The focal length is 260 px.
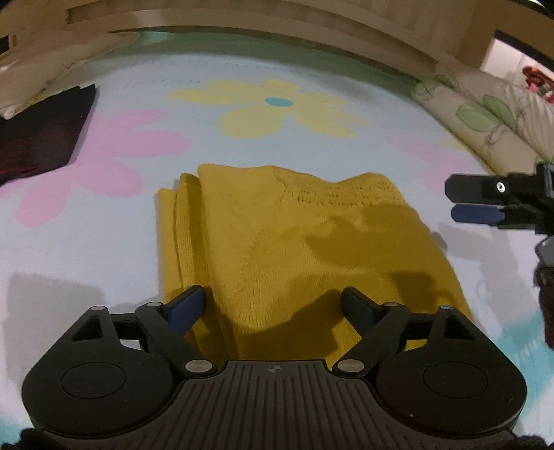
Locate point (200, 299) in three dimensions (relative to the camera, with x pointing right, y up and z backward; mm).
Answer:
(-38, -35, -129)

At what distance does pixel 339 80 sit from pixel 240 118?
0.418 metres

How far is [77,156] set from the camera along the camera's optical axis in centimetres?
21.2

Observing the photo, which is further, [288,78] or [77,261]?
[288,78]

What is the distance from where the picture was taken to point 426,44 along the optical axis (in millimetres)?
744

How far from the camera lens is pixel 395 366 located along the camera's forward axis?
0.058 metres

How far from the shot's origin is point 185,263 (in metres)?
0.160

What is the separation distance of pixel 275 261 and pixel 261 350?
0.182ft

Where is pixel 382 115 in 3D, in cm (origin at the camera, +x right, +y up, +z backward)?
(22.3, 24.5, -46.4)

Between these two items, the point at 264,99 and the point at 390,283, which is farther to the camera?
the point at 264,99

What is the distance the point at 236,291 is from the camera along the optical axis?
14.0cm

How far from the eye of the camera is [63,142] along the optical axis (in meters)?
0.209

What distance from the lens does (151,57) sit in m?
0.465

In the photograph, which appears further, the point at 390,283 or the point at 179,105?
the point at 179,105

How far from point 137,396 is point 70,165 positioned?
0.263 m

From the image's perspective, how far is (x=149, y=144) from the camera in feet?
0.805

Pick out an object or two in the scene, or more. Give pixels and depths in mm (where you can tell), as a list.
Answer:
- dark folded garment [38,135]
- flowered blanket [104,242]: 159 mm
- yellow knit garment [294,242]: 170 mm

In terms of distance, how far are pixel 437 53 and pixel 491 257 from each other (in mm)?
1091
